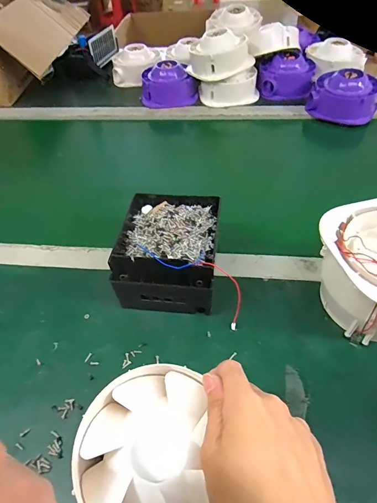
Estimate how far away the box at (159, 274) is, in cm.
42.1
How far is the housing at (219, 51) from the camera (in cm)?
73.2
